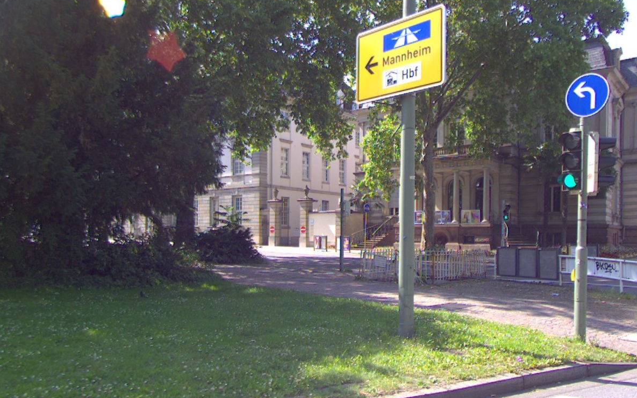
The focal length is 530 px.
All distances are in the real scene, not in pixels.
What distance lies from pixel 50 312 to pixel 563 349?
716 cm

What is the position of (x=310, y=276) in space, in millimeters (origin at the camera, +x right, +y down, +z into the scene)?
(-239, 2250, 15681)

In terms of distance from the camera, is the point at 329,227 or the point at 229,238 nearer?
the point at 229,238

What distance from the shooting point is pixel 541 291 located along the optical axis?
41.4 feet

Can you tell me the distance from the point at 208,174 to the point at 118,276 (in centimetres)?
327

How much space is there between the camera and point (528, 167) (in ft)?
126

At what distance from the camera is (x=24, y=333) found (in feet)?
20.6

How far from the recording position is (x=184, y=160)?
12.0 metres

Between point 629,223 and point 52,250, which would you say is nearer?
point 52,250

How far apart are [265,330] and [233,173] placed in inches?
1787

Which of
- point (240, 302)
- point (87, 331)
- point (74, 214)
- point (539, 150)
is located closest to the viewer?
point (87, 331)

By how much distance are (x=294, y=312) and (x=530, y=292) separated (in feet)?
21.5

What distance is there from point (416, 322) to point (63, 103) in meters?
7.82

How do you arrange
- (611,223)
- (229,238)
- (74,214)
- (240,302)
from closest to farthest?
(240,302) → (74,214) → (229,238) → (611,223)

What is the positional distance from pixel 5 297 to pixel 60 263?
2641 millimetres

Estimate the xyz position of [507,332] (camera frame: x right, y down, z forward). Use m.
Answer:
(2.72, 1.85, 7.56)

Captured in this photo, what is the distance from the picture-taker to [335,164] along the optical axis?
59798 millimetres

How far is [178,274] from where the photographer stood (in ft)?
43.6

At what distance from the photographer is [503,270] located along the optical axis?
17.1 m

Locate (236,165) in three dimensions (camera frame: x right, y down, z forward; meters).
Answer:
(-8.02, -3.11, 51.76)

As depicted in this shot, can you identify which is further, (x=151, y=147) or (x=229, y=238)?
(x=229, y=238)

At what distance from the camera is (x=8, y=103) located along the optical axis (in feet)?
36.2

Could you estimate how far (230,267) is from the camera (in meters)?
18.3
